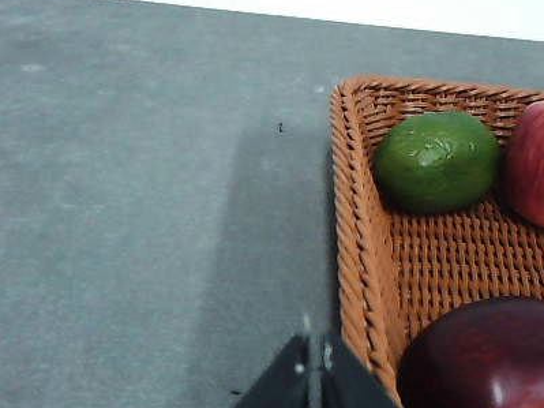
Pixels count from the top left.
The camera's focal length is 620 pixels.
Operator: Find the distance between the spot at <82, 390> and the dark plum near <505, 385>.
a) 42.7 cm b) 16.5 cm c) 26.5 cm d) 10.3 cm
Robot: b
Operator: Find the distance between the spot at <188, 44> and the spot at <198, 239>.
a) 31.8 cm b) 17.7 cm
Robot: a
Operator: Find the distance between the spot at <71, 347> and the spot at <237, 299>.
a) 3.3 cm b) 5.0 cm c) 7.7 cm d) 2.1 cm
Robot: c
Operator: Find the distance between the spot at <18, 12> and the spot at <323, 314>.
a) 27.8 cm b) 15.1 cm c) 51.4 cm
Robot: c
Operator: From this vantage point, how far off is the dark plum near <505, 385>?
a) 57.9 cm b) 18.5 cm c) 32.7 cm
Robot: b
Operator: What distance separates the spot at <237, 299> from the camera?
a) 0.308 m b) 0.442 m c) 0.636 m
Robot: a
